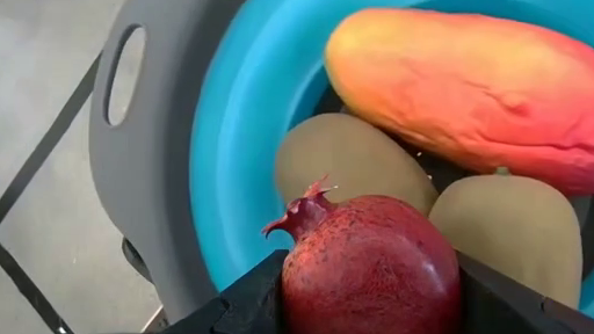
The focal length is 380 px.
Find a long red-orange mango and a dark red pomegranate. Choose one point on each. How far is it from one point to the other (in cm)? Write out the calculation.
Long red-orange mango: at (494, 96), depth ≈ 11.4 cm
Dark red pomegranate: at (368, 289), depth ≈ 8.2 cm
Offset in the image plane ≈ 6.6 cm
Depth offset = 11.4 - 8.2 = 3.2 cm
Straight-line distance = √(offset in the image plane² + depth offset²) = √(6.6² + 3.2²) = 7.3 cm
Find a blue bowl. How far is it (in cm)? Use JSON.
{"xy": [237, 160], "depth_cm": 13.8}
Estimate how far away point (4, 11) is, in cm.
150.7
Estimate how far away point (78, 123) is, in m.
1.364
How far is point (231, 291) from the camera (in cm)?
7.8
